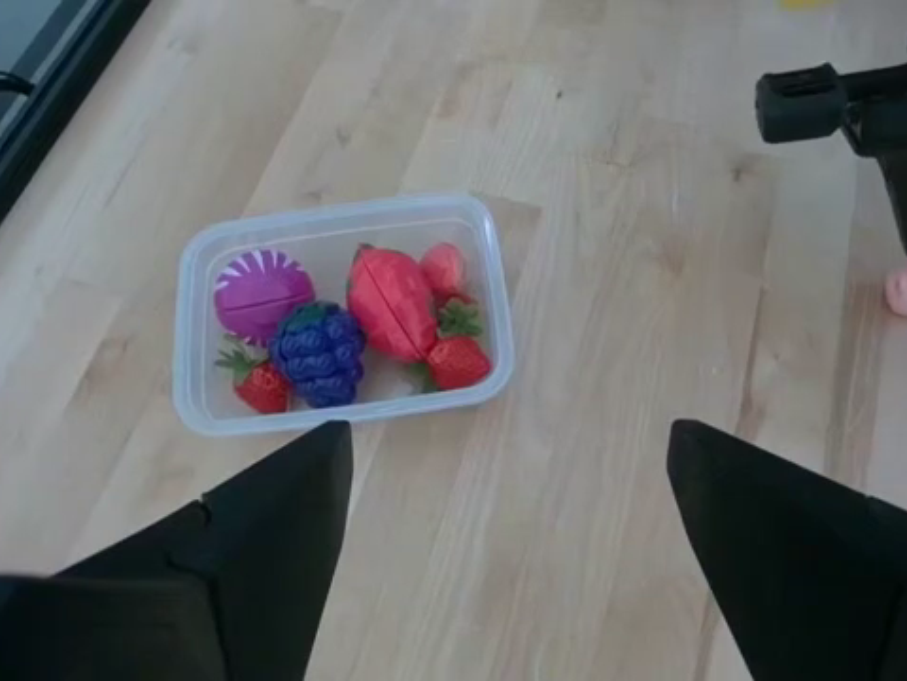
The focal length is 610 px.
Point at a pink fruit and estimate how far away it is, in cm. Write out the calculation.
Location: (263, 284)
Opposite edges: (223, 325), (292, 261)
Apparent size = sqrt((292 - 223)^2 + (325 - 261)^2) = 94 px
Actual size ≈ 5.1 cm
Depth = focal length * actual size / apparent size = 610 * 5.1 / 94 = 33.1 cm
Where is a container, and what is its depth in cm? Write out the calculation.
Location: (407, 224)
Opposite edges: (176, 335), (506, 293)
Apparent size = sqrt((506 - 176)^2 + (335 - 293)^2) = 333 px
Actual size ≈ 17.3 cm
Depth = focal length * actual size / apparent size = 610 * 17.3 / 333 = 31.7 cm
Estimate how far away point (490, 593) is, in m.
0.31
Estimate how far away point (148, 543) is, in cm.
6.3
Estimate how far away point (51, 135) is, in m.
0.44
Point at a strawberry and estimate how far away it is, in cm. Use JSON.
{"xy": [259, 384], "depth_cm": 32.8}
